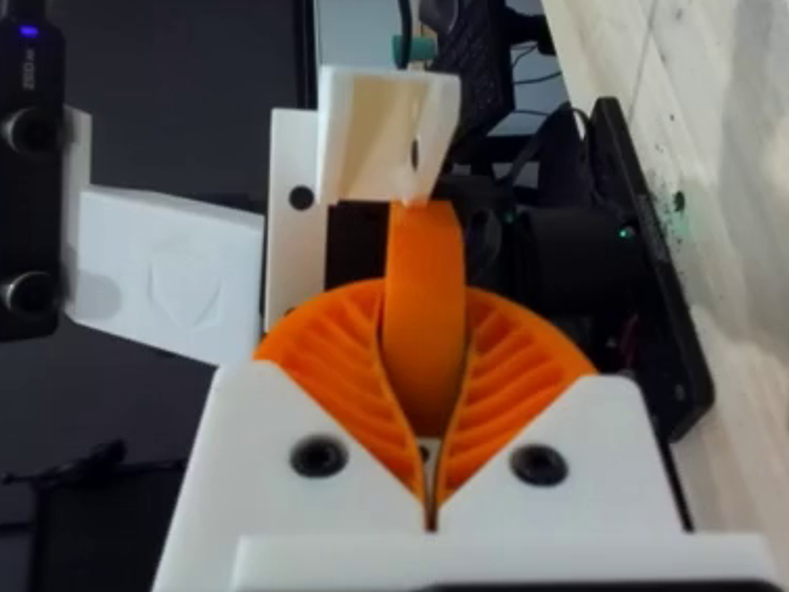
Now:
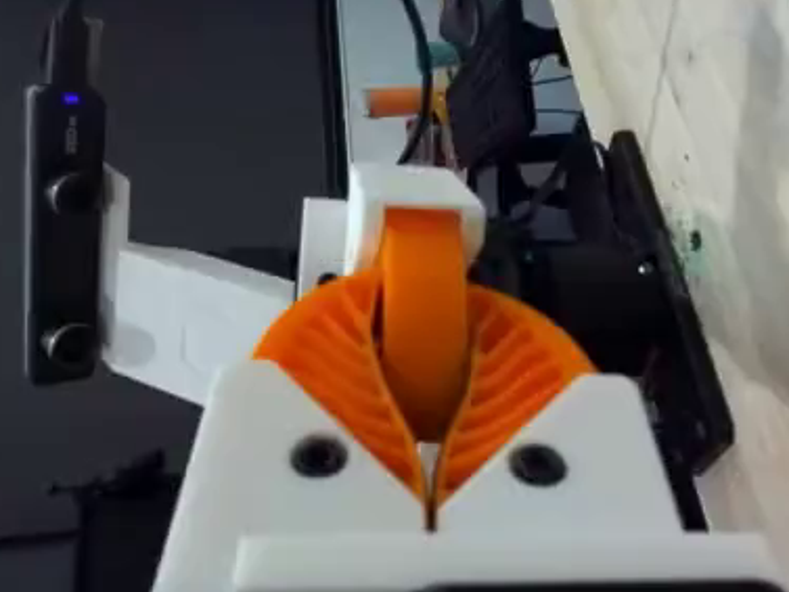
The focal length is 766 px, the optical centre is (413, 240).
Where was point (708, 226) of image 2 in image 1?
[692, 186]
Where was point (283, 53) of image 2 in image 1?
[258, 43]
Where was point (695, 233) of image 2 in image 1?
[679, 194]
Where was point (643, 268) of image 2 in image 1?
[625, 232]
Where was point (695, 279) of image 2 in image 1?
[678, 241]
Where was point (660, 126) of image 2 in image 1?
[644, 89]
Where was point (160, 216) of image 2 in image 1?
hidden
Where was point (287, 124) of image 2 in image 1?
[261, 115]
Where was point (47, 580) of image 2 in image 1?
[0, 574]
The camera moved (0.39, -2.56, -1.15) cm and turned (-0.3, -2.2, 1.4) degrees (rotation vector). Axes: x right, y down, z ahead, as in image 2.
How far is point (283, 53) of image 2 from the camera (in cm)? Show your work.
Same point in image 1: (258, 43)
Lens distortion: small
With the camera's turn undone = (258, 43) rotated by (0.3, 2.2, -1.4) degrees = (283, 44)
Disparity in y = 44 - 53 = -9 px, too small to triangulate
Depth by eye ~ 232.1 cm
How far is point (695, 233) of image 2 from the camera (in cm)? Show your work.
Same point in image 1: (679, 194)
Lens distortion: small
With the camera's turn undone = (679, 194) rotated by (0.3, 2.2, -1.4) degrees = (711, 182)
Disparity in y = 182 - 233 = -51 px
Pixels from centre = 182 - 240 = -58 px
Depth = (focal length * move down - pixels from centre * move ahead) / disparity = (766 * (-2.56) - (-58) * (-1.15)) / (-51) = (-1960.96 - 66.7) / (-51) = -2027.66 / (-51) = 39.8 cm
